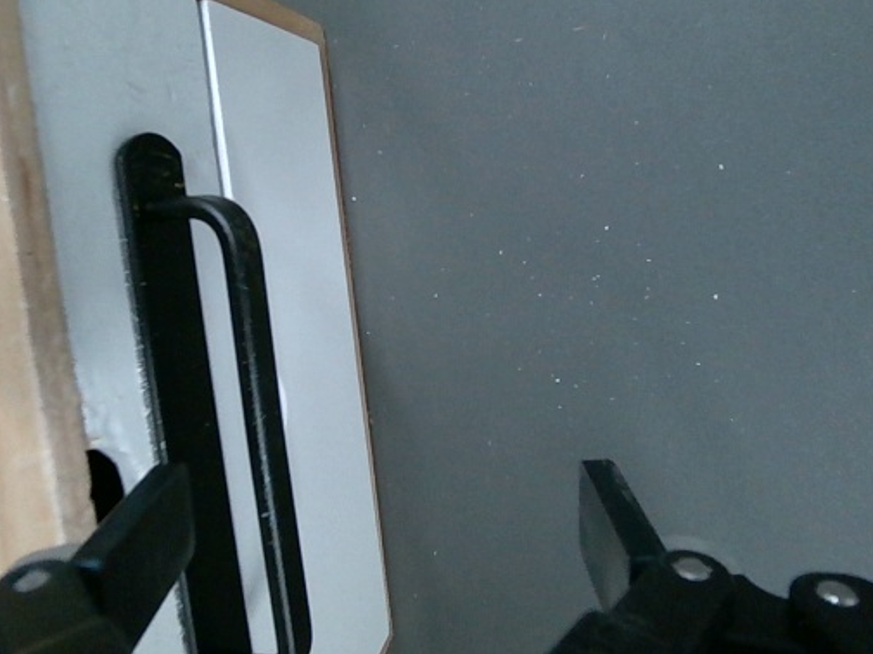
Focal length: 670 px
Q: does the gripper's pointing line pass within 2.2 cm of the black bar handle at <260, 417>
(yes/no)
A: no
